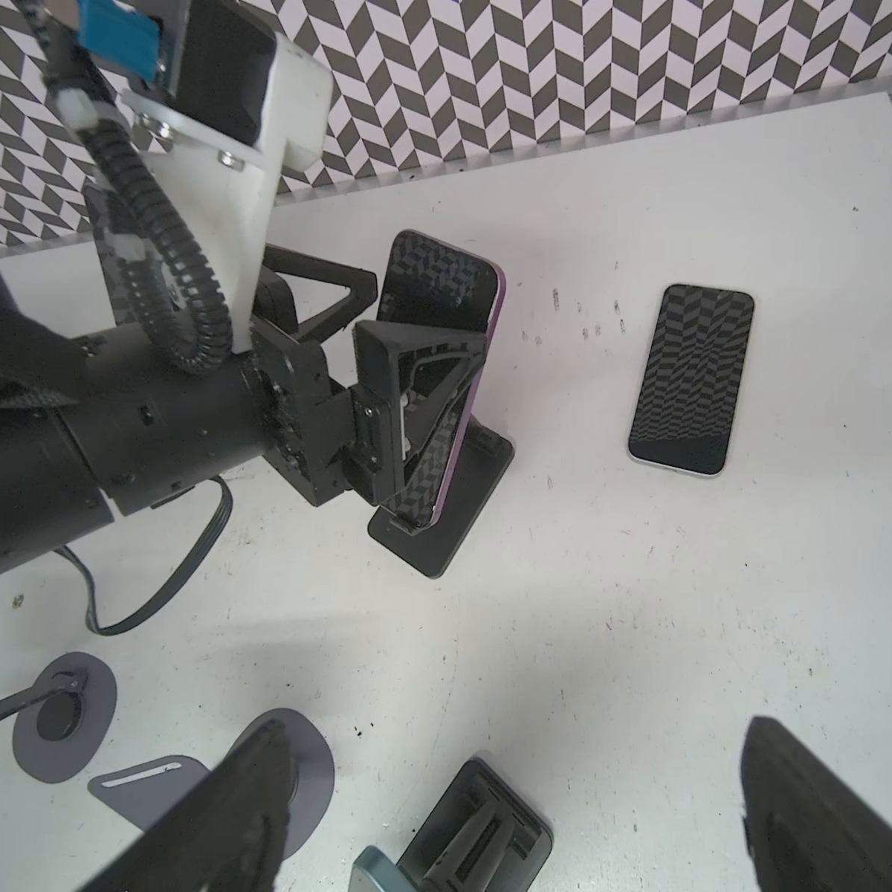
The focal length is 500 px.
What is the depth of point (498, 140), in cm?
50.1
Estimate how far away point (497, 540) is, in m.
0.375
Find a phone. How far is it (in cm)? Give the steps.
Location: (684, 416)
Edge pixels: (674, 468), (707, 288)
Span in pixels = sqrt((707 - 674)**2 + (468 - 288)**2) = 183 px
Real span ~ 15.2 cm
Distance = focal length * real span / span in pixels = 500 * 15.2 / 183 = 41.5 cm
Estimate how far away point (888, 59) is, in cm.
44.9
